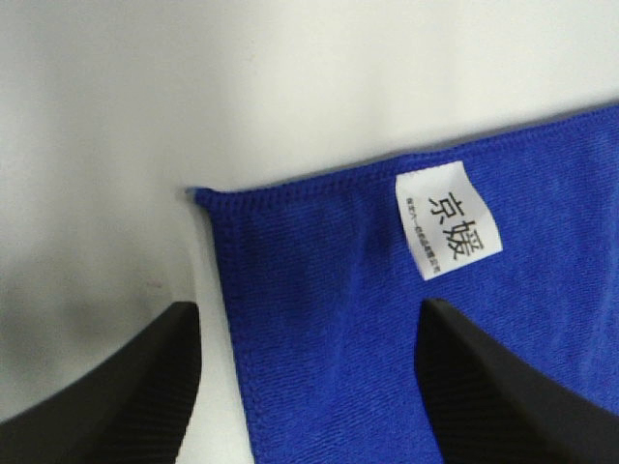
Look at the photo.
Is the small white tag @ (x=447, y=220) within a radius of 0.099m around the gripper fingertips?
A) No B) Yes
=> B
